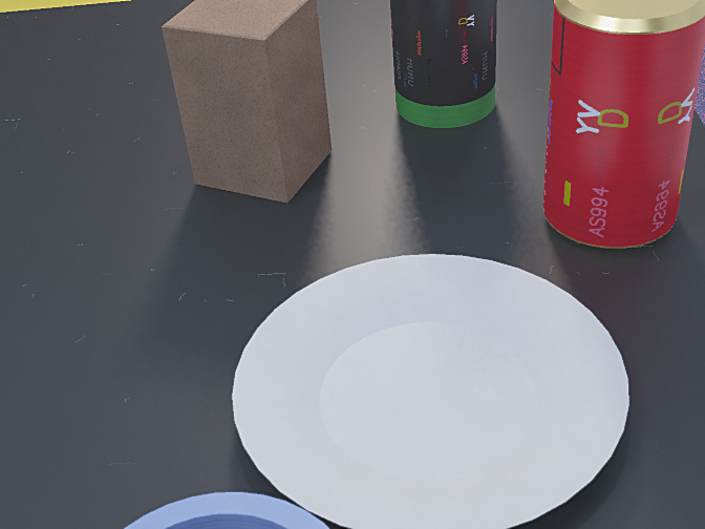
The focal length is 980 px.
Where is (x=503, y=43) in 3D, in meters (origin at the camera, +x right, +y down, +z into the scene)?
(0.102, -0.150, 0.669)

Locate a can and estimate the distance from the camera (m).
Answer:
(620, 117), 0.437 m

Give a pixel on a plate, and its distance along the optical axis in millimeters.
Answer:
[430,395], 415 millimeters

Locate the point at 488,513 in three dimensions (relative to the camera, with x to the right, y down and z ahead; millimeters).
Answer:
(49, 90, 354)

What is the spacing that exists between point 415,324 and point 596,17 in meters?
0.155

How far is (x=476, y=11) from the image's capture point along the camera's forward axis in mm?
548

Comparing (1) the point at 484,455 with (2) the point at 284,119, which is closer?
(1) the point at 484,455

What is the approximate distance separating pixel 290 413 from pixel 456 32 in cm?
25.5

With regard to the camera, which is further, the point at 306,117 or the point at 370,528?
the point at 306,117

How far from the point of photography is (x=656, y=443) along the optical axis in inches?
15.41

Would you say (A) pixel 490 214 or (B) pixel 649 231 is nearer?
(B) pixel 649 231

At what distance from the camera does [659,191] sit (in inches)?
18.30

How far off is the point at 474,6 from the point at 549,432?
262mm

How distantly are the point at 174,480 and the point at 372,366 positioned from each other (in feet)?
0.323

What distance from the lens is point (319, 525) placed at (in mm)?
314

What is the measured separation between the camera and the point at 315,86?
1.773 feet

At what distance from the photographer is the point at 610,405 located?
389mm

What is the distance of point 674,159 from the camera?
18.02 inches

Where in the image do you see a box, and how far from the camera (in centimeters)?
(251, 93), 50.3 centimeters

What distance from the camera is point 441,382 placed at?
420mm
